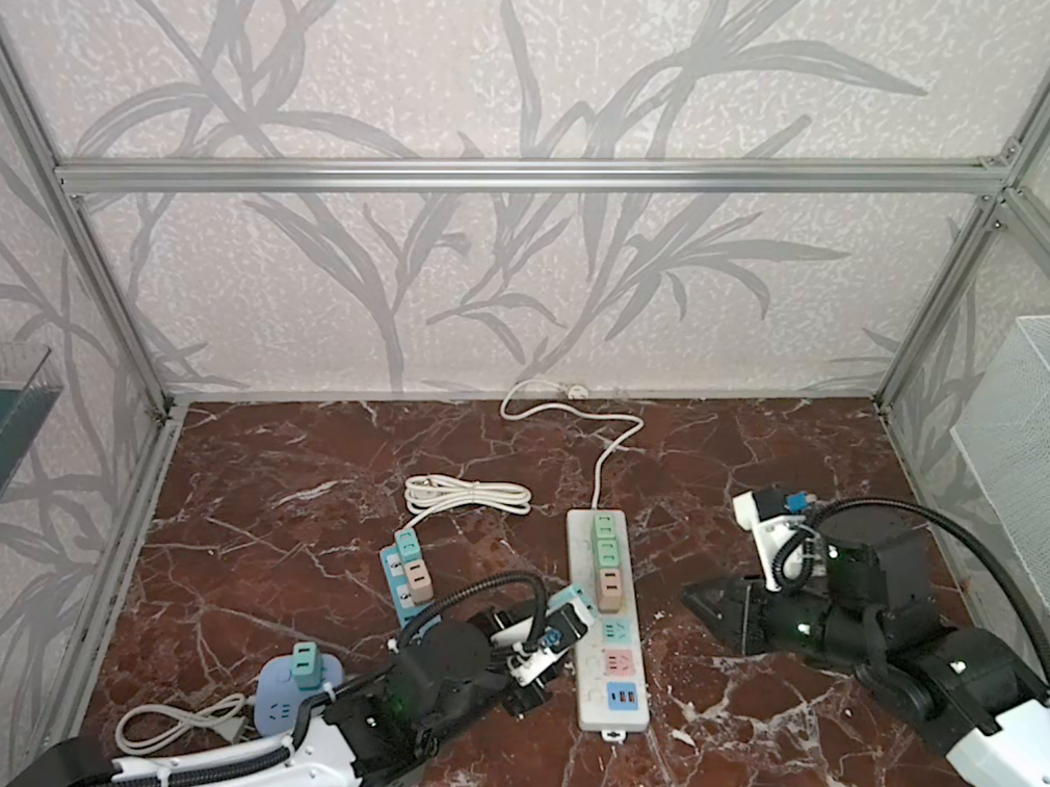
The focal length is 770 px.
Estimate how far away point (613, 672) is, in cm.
91.5
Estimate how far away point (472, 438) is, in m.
1.200
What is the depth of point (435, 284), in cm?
113.3
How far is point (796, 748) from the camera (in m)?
0.891
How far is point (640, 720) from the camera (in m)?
0.882
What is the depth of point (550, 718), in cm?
91.3
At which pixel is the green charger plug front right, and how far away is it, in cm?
(604, 533), 99.8 cm
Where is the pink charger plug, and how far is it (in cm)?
(419, 575), 95.7 cm
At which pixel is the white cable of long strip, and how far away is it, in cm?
(640, 423), 118.5 cm
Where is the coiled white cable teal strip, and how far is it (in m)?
(423, 494), 1.092 m
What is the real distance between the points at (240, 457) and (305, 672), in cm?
42.9
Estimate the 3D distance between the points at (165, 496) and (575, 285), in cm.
68.1
